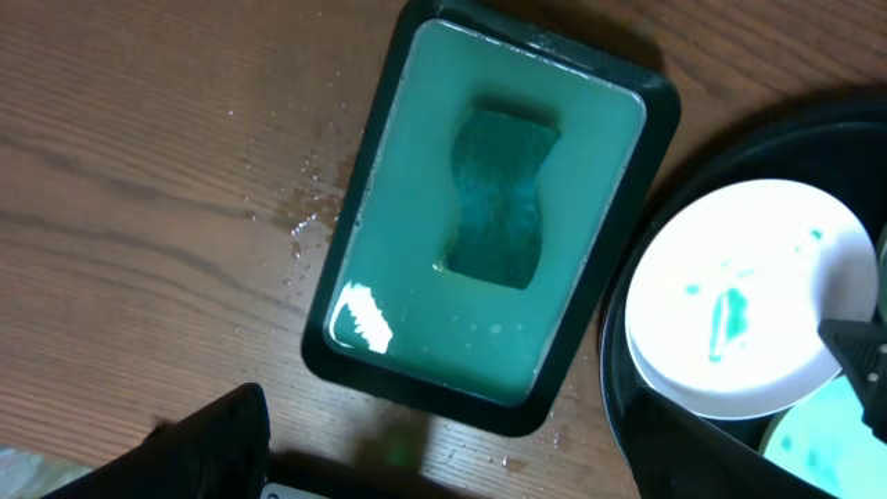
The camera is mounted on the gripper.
| end effector line-up move for the dark green sponge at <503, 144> | Right: 0.04 m / up: 0.00 m |
| Euclidean distance to the white plate at <758, 265> from fingertips | 0.34 m |
| TCP lateral offset to the black tray at <821, 150> | Right: 0.27 m |
| fingertip approach distance the dark green sponge | 0.23 m |
| the black tray at <821, 150> approach depth from the fingertips | 0.25 m |
